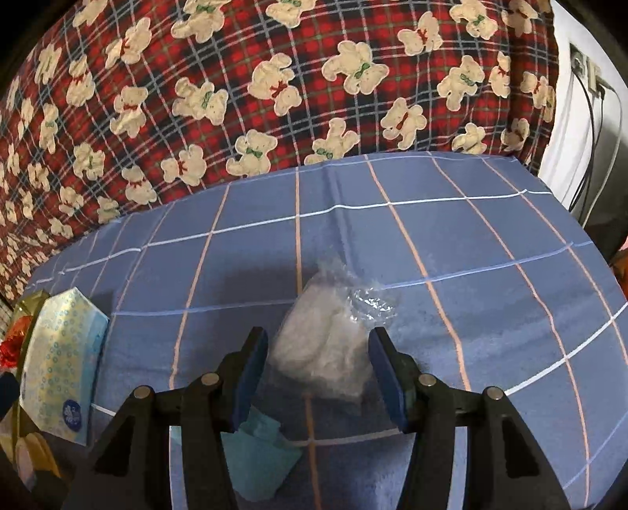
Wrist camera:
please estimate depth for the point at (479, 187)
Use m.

0.217m

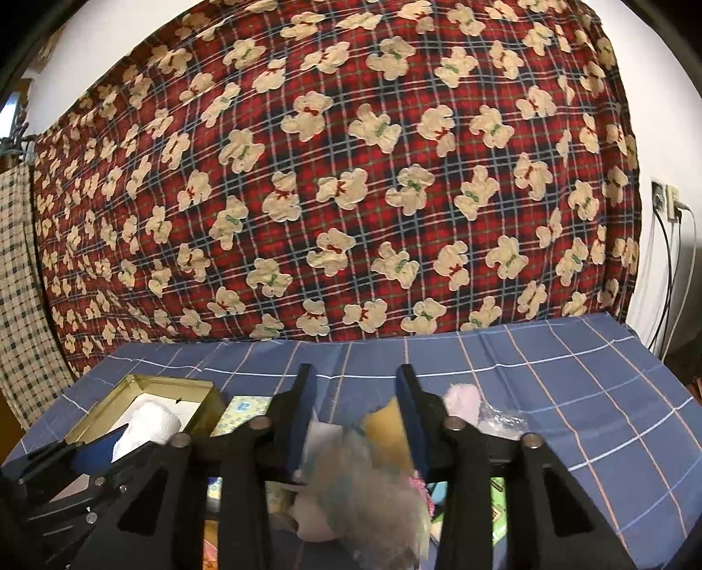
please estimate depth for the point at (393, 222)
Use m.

0.371m

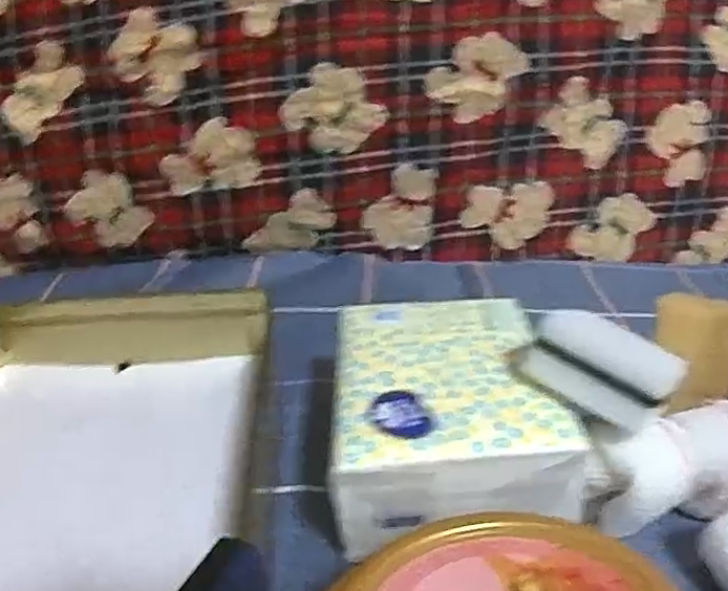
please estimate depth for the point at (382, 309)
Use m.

0.311m

